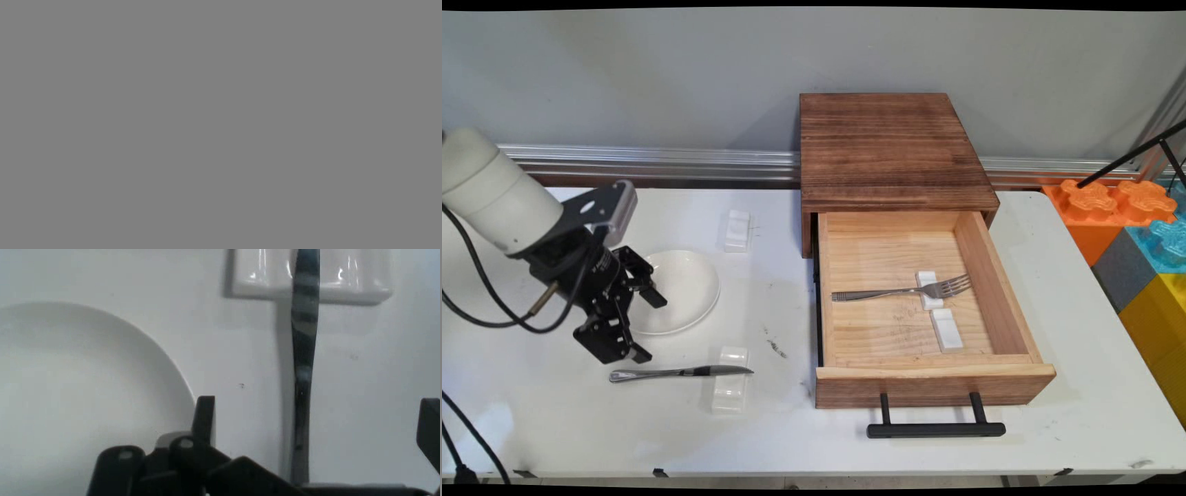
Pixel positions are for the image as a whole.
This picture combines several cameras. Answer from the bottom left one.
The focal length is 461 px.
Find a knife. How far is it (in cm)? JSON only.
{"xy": [305, 342], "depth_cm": 29.9}
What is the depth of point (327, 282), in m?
0.299
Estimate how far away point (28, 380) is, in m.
0.285
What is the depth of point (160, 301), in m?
0.305
